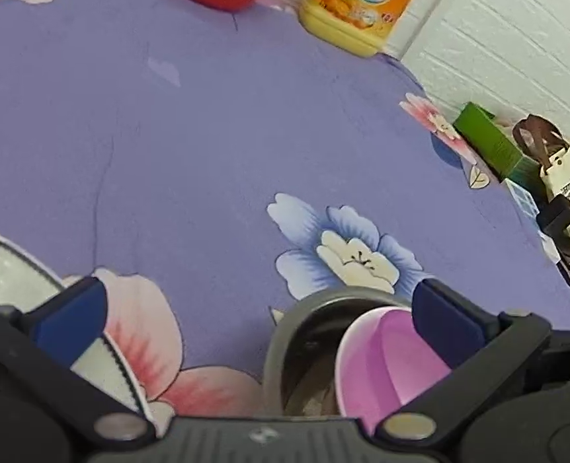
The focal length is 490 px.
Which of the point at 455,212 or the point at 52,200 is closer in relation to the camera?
the point at 52,200

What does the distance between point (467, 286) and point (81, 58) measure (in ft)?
1.208

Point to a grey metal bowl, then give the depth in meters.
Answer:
(306, 333), 0.218 meters

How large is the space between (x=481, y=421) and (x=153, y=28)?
483mm

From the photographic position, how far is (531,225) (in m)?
0.562

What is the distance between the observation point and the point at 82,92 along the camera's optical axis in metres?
0.321

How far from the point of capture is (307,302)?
223mm

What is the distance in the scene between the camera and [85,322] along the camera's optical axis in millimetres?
121

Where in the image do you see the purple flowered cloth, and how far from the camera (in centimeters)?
(121, 121), 32.2 centimeters

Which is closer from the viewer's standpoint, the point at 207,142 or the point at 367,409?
the point at 367,409

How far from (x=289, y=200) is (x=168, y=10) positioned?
0.303 m

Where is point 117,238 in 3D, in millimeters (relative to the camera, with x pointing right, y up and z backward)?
(-88, -5, -250)

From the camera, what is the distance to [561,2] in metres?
0.878

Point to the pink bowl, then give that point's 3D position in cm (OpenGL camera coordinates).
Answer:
(385, 359), at (3.9, -5.1, -18.6)

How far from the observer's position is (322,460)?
0.058m

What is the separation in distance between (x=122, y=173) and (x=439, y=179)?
363 millimetres

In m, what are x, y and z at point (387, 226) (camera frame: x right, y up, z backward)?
(0.084, 0.003, -0.402)

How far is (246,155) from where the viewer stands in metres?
0.372

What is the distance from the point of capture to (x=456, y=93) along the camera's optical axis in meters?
1.000

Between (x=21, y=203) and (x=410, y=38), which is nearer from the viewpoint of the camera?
(x=21, y=203)
